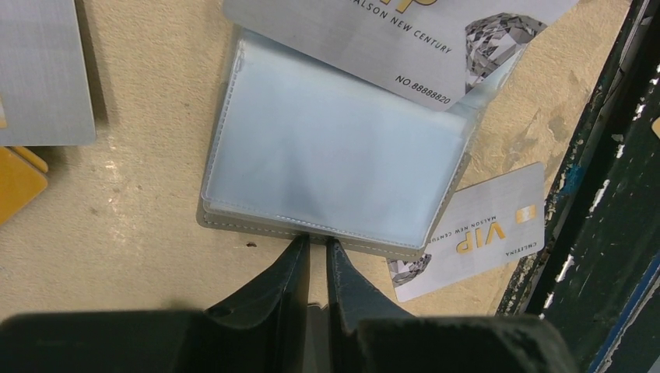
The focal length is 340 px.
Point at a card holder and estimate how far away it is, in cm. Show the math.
Position in the image: (335, 157)
Edges: (218, 122), (464, 163)
Apparent span = √((464 - 218)² + (163 - 122)²) = 249 px
True span ≈ 9.8 cm
Distance = focal length × true span / apparent span = 340 × 9.8 / 249 = 13.4 cm
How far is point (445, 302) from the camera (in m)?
0.18
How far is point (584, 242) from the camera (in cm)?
18.2
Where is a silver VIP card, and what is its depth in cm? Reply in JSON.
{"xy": [425, 47], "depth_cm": 10.7}
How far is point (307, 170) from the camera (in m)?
0.12
